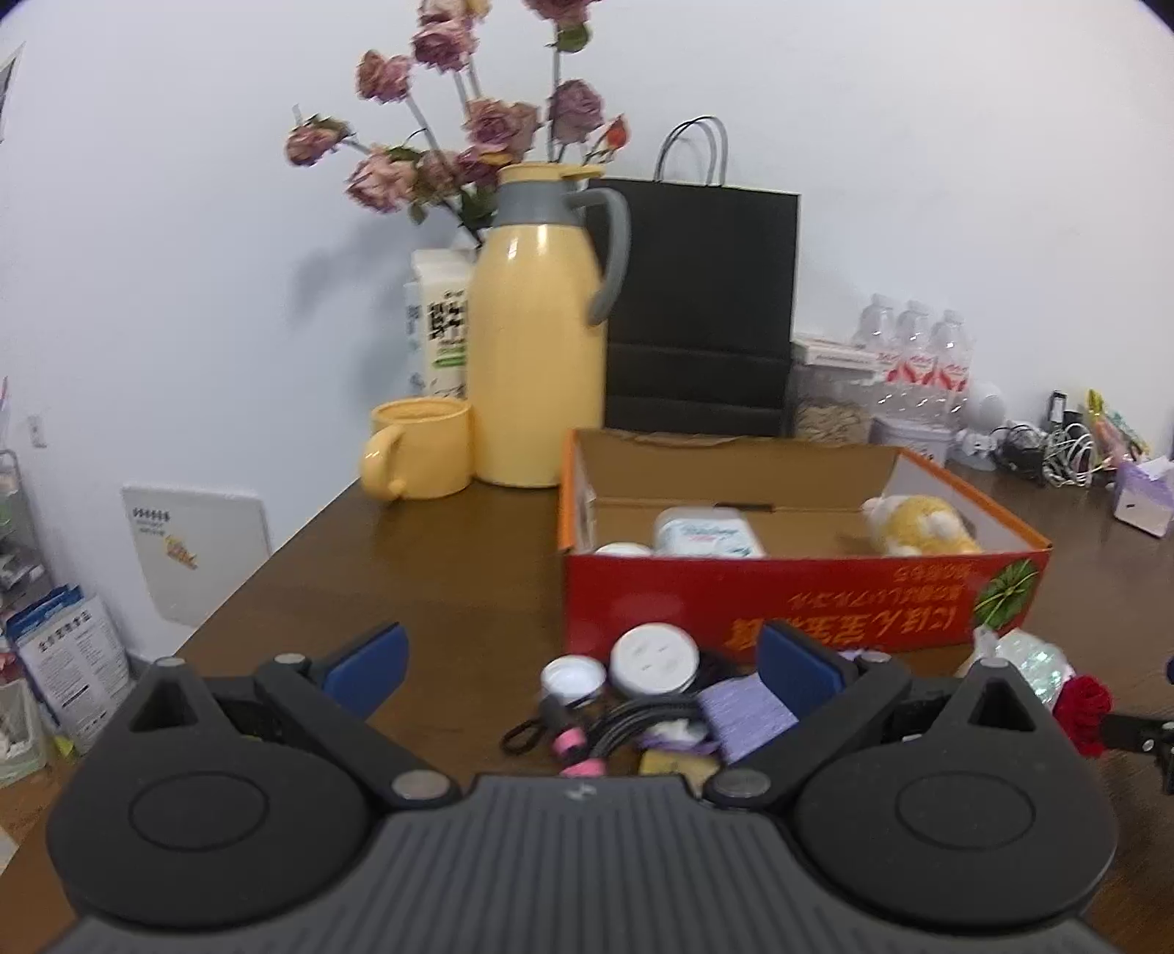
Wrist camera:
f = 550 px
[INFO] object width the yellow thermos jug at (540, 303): 13.0cm
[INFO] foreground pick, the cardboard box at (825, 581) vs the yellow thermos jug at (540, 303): the cardboard box
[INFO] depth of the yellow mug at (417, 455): 48.0cm
